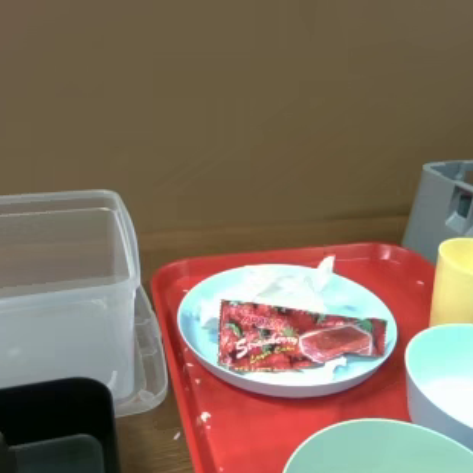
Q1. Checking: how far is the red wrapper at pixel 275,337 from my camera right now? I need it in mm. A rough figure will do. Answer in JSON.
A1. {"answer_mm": 382}

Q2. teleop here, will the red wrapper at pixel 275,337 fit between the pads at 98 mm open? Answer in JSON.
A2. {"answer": true}

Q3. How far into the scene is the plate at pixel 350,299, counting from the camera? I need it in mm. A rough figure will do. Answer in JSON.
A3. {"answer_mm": 469}

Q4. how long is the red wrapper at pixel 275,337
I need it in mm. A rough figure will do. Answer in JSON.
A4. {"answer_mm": 130}

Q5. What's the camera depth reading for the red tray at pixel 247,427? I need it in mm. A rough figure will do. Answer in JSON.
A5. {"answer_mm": 335}

